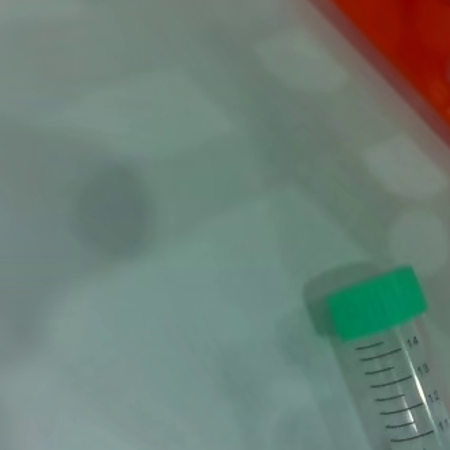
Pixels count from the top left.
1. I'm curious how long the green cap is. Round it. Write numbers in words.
two centimetres
